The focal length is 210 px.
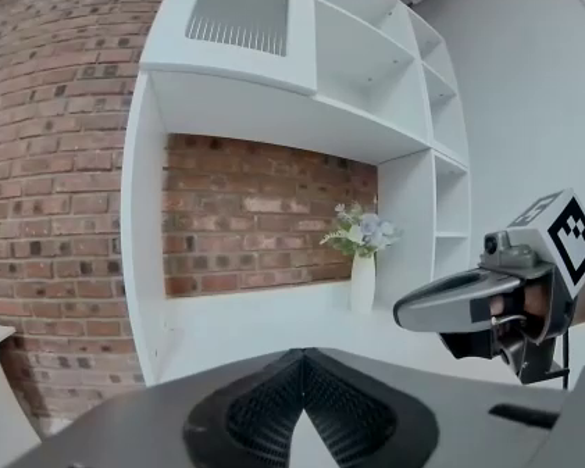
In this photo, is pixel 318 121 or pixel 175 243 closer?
pixel 318 121

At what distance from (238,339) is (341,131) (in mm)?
580

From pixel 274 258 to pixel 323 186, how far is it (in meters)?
0.312

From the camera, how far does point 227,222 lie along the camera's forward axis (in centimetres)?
61.5

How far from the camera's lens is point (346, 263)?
0.799m

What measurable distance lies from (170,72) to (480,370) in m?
0.766

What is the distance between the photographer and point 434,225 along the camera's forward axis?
1.786 feet

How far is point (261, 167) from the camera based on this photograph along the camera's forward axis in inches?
25.72

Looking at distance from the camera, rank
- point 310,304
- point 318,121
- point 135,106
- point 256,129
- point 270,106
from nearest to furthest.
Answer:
1. point 135,106
2. point 270,106
3. point 318,121
4. point 256,129
5. point 310,304

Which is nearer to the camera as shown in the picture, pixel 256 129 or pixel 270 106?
pixel 270 106

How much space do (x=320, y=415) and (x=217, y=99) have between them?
478mm

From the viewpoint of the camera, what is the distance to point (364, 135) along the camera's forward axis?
519 millimetres

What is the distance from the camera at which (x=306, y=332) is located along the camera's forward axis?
500 mm

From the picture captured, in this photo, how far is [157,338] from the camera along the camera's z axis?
344 mm

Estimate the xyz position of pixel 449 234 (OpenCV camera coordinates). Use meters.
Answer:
(0.512, -0.006, 0.589)

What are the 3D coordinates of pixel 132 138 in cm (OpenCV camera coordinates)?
(-23.1, -14.2, 25.2)

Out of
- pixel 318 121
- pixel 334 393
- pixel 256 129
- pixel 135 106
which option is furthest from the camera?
pixel 256 129

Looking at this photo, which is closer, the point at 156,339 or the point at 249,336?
the point at 156,339

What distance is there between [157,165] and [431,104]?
1051 millimetres

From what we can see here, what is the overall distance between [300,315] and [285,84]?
586mm

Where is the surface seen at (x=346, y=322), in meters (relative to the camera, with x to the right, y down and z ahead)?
(0.152, 0.250, 0.548)

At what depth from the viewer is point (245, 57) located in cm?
29.4

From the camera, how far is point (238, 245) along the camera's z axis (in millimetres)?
631
